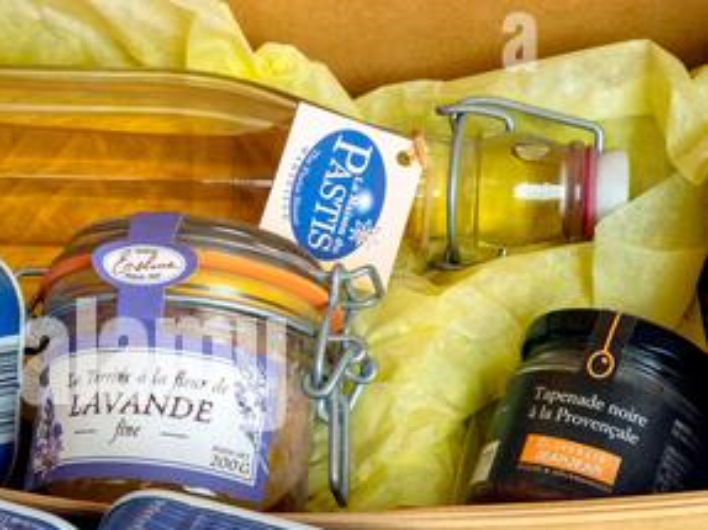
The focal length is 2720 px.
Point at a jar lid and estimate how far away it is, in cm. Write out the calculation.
Pixel: (218, 255)
Edges: (72, 242), (326, 274)
Apparent size = √((326 − 72)² + (274 − 242)²) = 256 px
Real size ≈ 7.4 cm
Distance = focal length × real size ÷ apparent size = 2720 × 7.4 ÷ 256 = 78.6 cm
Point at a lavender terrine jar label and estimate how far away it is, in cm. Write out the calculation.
Pixel: (159, 420)
Edges: (43, 415), (270, 422)
Apparent size = √((270 − 43)² + (422 − 415)²) = 227 px
Real size ≈ 6.4 cm
Distance = focal length × real size ÷ apparent size = 2720 × 6.4 ÷ 227 = 76.7 cm
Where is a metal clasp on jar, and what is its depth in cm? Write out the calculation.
Pixel: (344, 368)
Edges: (339, 504), (354, 269)
Apparent size = √((354 − 339)² + (504 − 269)²) = 235 px
Real size ≈ 7.0 cm
Distance = focal length × real size ÷ apparent size = 2720 × 7.0 ÷ 235 = 81.0 cm
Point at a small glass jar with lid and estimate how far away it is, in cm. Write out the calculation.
Pixel: (176, 363)
Edges: (30, 489), (299, 252)
Apparent size = √((299 − 30)² + (489 − 252)²) = 359 px
Real size ≈ 10.2 cm
Distance = focal length × real size ÷ apparent size = 2720 × 10.2 ÷ 359 = 77.3 cm
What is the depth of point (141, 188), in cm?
89.7
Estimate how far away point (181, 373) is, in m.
0.765
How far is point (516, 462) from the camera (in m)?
0.779
